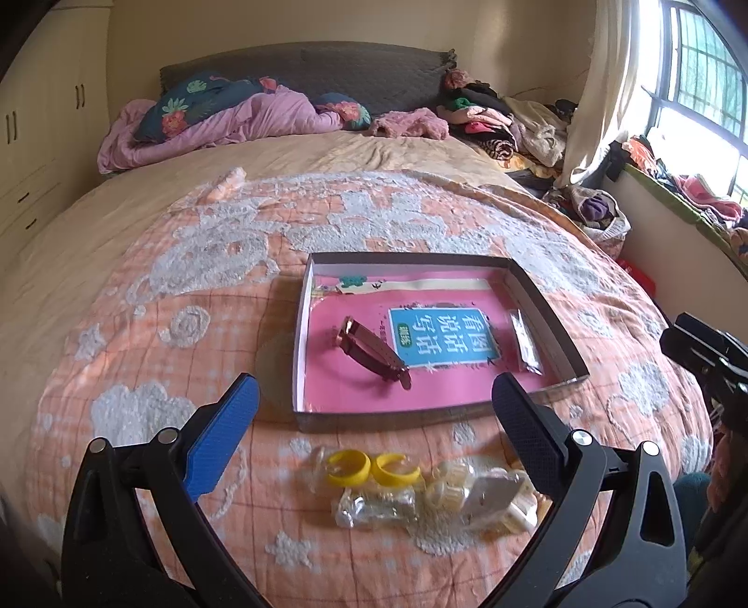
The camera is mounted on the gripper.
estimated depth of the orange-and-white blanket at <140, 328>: 27.8 cm
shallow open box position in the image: <546, 308>
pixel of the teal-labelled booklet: <440, 336>
